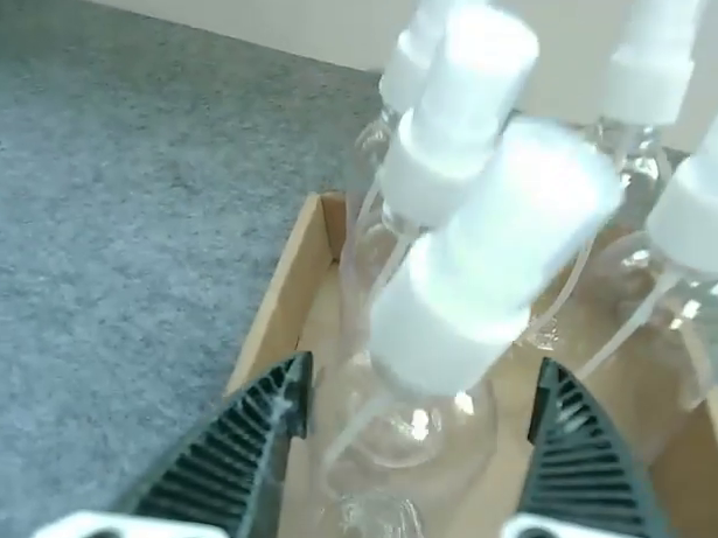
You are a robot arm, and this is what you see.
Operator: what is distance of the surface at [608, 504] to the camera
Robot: 8.1 centimetres.
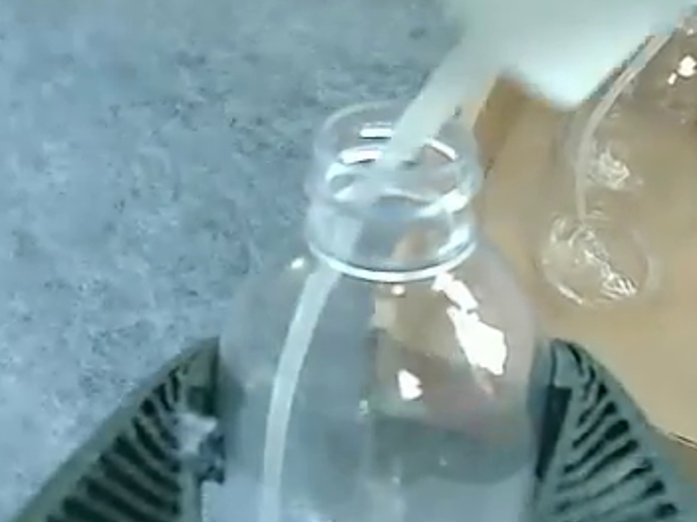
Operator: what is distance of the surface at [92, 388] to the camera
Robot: 25.2 centimetres.
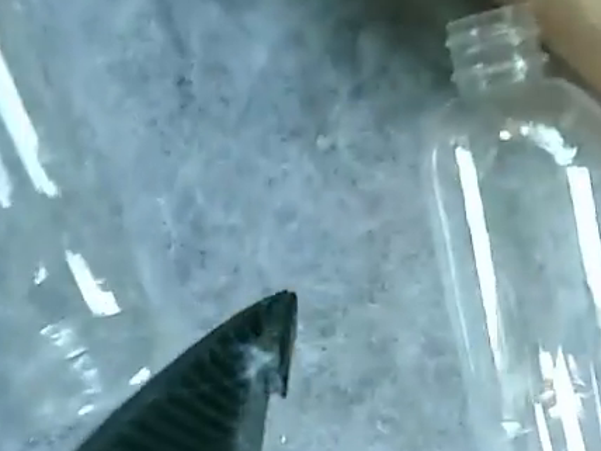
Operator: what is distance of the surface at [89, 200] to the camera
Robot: 15.0 centimetres.
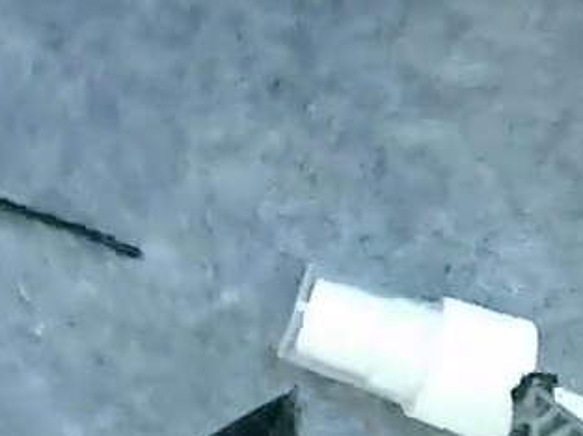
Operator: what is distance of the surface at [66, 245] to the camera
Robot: 15.6 centimetres.
